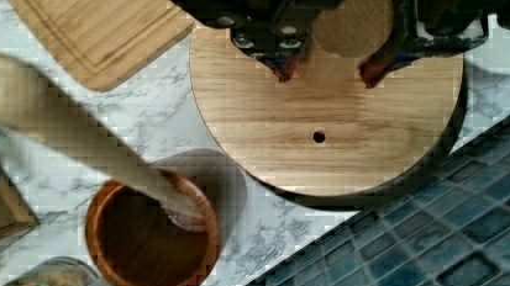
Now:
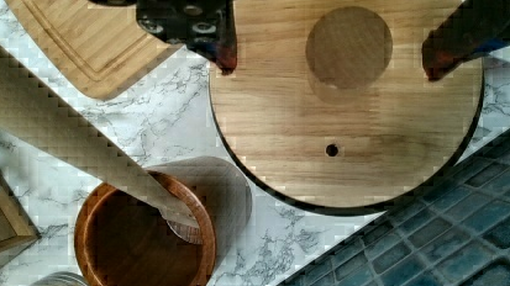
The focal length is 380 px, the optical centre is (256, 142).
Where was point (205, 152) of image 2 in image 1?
[203, 144]
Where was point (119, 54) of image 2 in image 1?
[118, 47]
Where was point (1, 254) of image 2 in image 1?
[1, 240]
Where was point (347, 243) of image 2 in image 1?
[335, 232]
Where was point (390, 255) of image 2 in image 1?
[376, 245]
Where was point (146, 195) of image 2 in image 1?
[158, 193]
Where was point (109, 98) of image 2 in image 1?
[107, 89]
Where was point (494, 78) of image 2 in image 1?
[475, 82]
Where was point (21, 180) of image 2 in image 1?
[21, 170]
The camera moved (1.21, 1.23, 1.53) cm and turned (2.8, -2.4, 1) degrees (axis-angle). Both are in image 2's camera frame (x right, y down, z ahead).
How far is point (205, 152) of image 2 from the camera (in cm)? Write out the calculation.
Match in image 1: (203, 144)
Lens distortion: small
With the camera's turn undone = (203, 144) rotated by (-2.8, 2.4, -1) degrees = (219, 163)
Parallax in x = 219 - 205 = 14 px
Pixels from centre = 219 - 256 = -37 px
Depth = (focal length · move right - pixels from centre · move ahead) / parallax = (380 · 1.21 - (-37) · 1.53) / 14 = (459.8 - (-56.61)) / 14 = 516.41 / 14 = 36.9 cm
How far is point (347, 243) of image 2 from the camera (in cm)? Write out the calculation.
Match in image 1: (335, 232)
Lens distortion: small
With the camera's turn undone = (335, 232) rotated by (-2.8, 2.4, -1) degrees = (355, 251)
Parallax in x = 355 - 347 = 8 px, too small to triangulate
Estimated depth ≈ 38.0 cm
